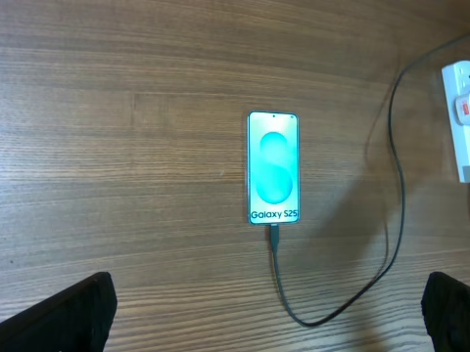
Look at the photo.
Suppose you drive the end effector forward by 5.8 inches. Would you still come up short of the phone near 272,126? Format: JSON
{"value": true}
